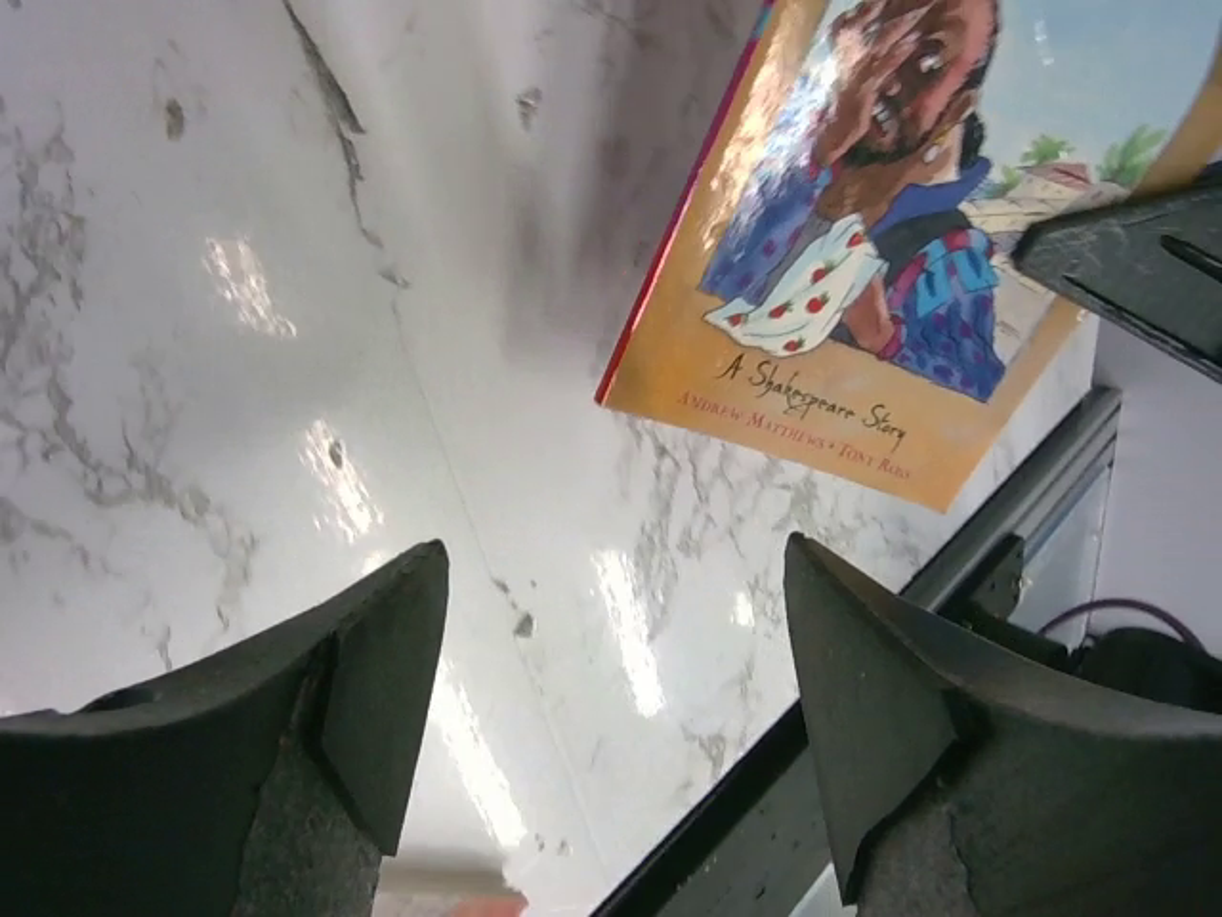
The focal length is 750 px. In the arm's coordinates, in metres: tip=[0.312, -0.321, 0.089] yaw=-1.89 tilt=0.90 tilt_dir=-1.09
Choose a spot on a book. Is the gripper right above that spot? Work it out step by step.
Book: pixel (837, 319)
Spot straight below the gripper: (431, 472)
Error right in the image ≈ 0.091 m
Error up in the image ≈ 0.039 m
Image right, in the arm's axes = (cos(yaw), sin(yaw)) = (cos(-1.89), sin(-1.89)) = (-0.314, -0.949)
Image up, in the arm's axes = (-sin(yaw), cos(yaw)) = (0.949, -0.314)
Move = error right × image right + error up × image up = 0.091 × (-0.314, -0.949) + 0.039 × (0.949, -0.314) = (0.008, -0.099) m
New position = tip + move = (0.312, -0.321) + (0.008, -0.099) = (0.320, -0.420) m
Distance to move = √(0.008² + (-0.099)²) = 0.099 m
Lined up (within 0.02 m)? 0.099 ≥ 0.02, so no
